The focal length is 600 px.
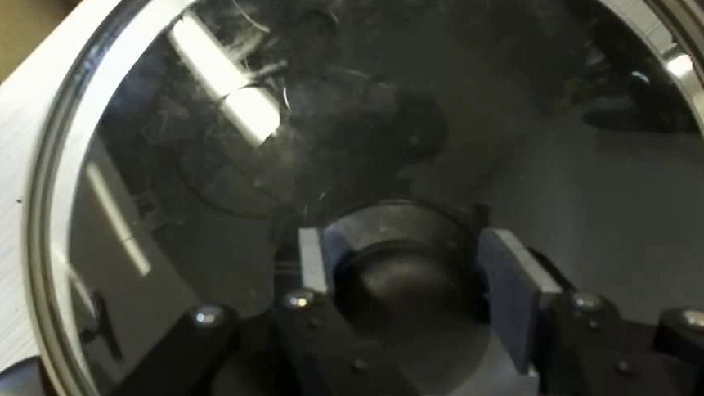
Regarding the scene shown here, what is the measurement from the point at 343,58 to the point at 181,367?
0.12m

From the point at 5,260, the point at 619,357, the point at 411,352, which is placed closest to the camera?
the point at 619,357

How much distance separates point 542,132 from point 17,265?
0.28 metres

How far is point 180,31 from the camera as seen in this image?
0.19 meters

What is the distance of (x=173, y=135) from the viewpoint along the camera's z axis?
19.1 centimetres

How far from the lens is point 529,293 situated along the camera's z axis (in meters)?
0.14

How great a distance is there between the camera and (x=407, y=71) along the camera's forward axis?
19.4 centimetres

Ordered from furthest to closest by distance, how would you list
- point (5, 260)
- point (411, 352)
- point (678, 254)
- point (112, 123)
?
point (5, 260) > point (678, 254) > point (112, 123) > point (411, 352)

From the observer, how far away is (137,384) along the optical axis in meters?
0.10

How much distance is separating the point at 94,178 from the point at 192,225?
37 mm

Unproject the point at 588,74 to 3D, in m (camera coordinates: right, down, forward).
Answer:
(0.078, -0.041, 0.209)

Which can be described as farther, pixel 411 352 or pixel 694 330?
pixel 411 352

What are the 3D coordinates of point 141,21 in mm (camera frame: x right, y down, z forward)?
(-68, -57, 190)

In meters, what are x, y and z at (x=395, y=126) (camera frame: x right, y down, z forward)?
(0.013, -0.023, 0.193)

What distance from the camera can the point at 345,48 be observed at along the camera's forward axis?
19.2 centimetres

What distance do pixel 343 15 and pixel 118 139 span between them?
0.08 metres

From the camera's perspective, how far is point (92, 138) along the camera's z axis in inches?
7.56

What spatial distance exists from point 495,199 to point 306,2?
0.09 m

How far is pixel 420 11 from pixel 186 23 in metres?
0.07

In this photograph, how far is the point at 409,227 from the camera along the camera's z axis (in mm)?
173

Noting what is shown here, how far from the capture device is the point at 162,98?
0.19 m

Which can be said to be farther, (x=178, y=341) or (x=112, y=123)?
(x=112, y=123)

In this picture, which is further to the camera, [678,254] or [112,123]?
[678,254]
